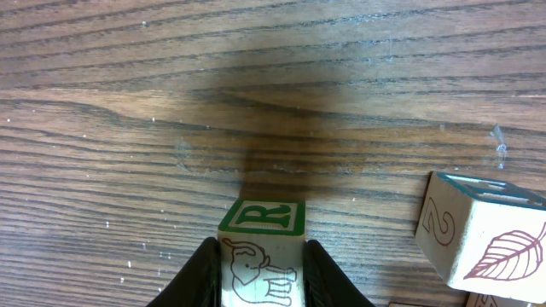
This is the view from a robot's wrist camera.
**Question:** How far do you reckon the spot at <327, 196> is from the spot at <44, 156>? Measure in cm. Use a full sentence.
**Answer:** In the real scene, the spot at <327, 196> and the spot at <44, 156> are separated by 13.1 centimetres, point to point.

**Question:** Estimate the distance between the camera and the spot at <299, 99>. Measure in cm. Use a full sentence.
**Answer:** Along the camera's viewing axis, the spot at <299, 99> is 10.9 centimetres out.

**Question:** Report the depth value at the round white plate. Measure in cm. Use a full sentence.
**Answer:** No round white plate in view, so I can't say.

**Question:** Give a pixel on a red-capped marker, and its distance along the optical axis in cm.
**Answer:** There isn't a red-capped marker in this view.

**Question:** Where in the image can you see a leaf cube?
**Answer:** <478, 234>

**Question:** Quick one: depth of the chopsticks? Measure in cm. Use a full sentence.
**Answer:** I'd need a view that shows the chopsticks, and this one doesn't.

